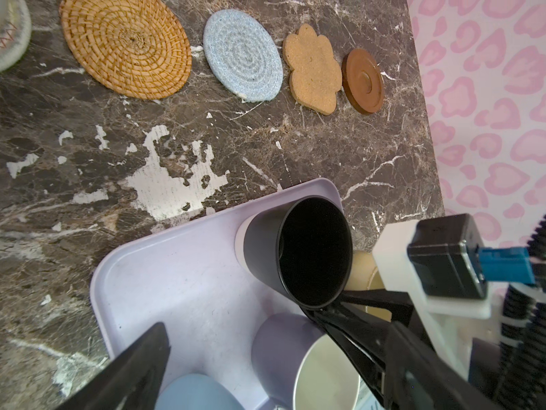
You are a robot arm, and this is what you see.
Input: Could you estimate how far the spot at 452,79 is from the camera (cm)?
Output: 57.3
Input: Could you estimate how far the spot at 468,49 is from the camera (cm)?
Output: 53.9
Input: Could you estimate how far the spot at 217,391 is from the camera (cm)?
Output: 19.4
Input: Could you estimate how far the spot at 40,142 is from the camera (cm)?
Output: 18.4
